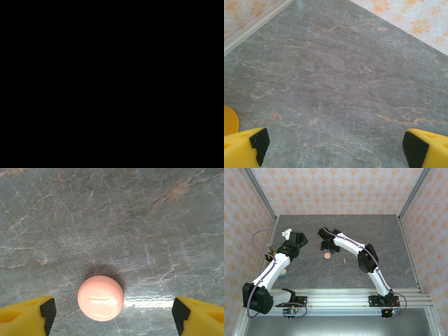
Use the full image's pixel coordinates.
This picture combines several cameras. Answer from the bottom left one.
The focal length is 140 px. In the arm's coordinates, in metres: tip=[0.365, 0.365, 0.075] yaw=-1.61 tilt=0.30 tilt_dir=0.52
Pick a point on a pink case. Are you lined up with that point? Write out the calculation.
Pink case: pixel (100, 298)
Spot straight below the gripper: (122, 273)
Offset right in the picture ≈ -0.018 m
Offset up in the picture ≈ -0.020 m
Picture right, in the arm's axes = (cos(yaw), sin(yaw)) = (cos(-1.61), sin(-1.61)) = (-0.039, -0.999)
Picture up, in the arm's axes = (-sin(yaw), cos(yaw)) = (0.999, -0.039)
Move = offset right × picture right + offset up × picture up = -0.018 × (-0.039, -0.999) + (-0.020) × (0.999, -0.039) = (-0.019, 0.019) m
New position = tip + move = (0.365, 0.365) + (-0.019, 0.019) = (0.346, 0.384) m
Length of the move = √((-0.019)² + 0.019²) = 0.027 m
Lined up (within 0.02 m)? 0.027 ≥ 0.02, so no
